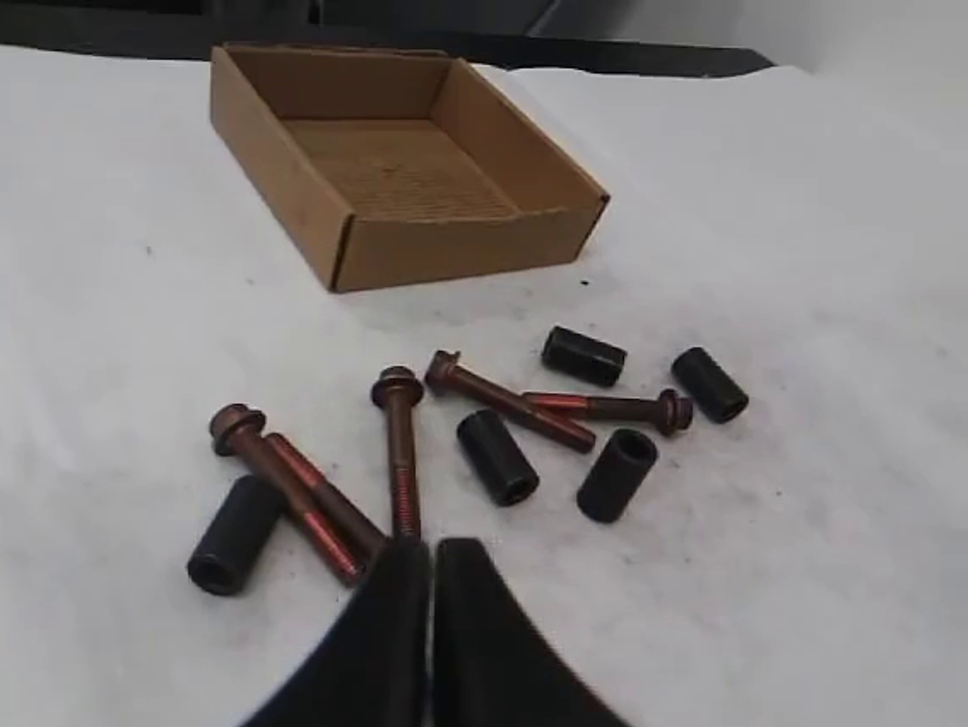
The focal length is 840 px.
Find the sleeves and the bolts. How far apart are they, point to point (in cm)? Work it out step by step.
Sleeves: pixel (498, 455), depth ≈ 29.7 cm
Bolts: pixel (401, 452), depth ≈ 29.3 cm
Gap across the image ≈ 3.4 cm
Depth gap = 29.7 - 29.3 = 0.4 cm
Straight-line distance = √(gap across the image² + depth gap²) = √(3.4² + 0.4²) = 3.4 cm
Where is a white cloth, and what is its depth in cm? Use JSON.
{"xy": [47, 257], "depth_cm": 32.7}
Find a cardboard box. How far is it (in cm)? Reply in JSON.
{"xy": [455, 248], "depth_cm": 38.6}
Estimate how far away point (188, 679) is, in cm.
22.0
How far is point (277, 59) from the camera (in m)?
0.462
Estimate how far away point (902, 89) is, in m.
0.770
